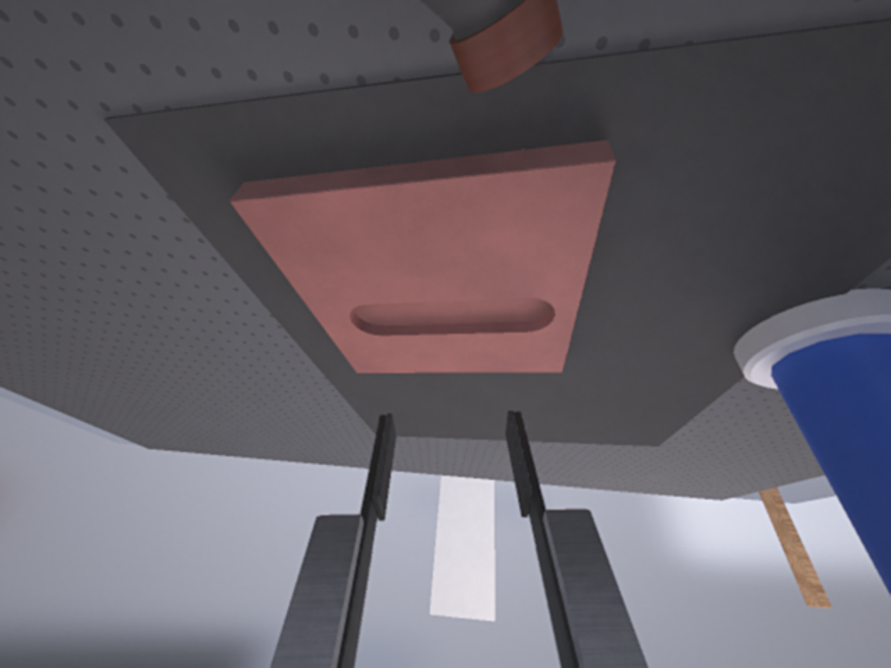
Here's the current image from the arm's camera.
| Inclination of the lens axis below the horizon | 35° |
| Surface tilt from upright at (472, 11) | 56° |
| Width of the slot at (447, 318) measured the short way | 0.035 meters |
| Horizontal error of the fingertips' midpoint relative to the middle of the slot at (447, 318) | 0.041 meters |
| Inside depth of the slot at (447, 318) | 0.009 meters |
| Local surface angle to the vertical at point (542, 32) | 50° |
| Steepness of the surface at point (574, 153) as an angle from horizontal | 90° |
